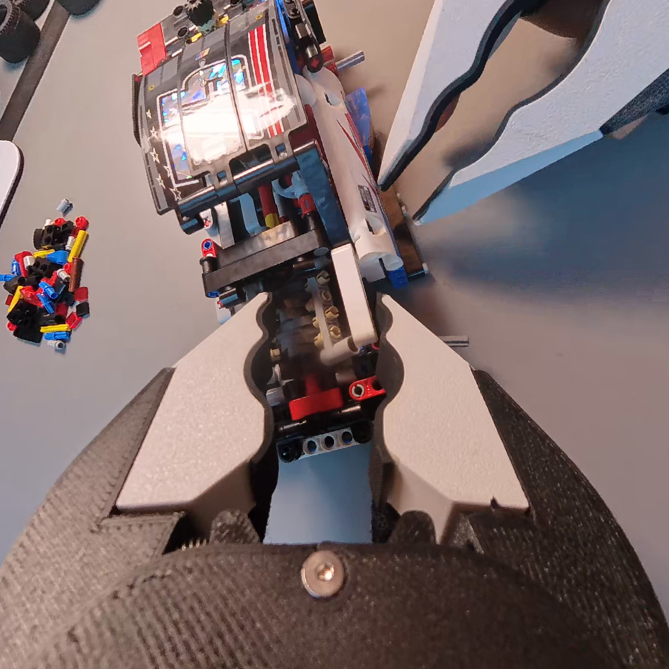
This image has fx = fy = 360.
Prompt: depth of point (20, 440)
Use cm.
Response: 22.3

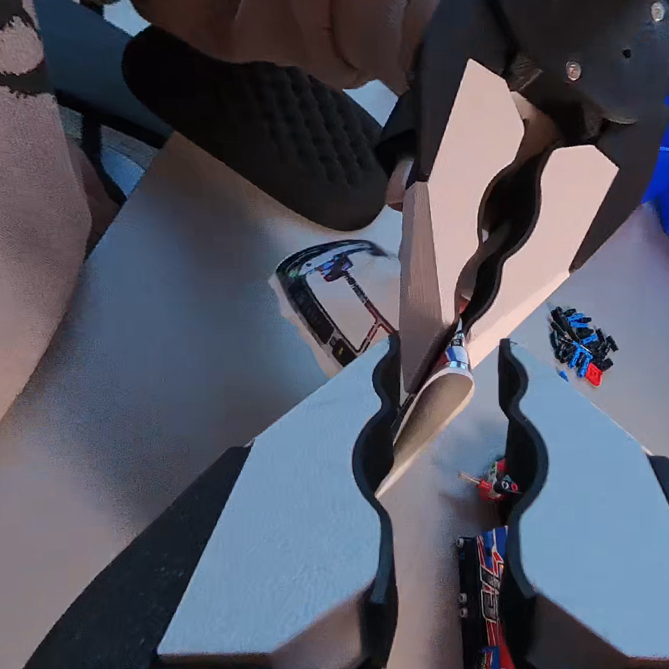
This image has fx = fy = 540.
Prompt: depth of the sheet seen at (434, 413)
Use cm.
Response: 15.2

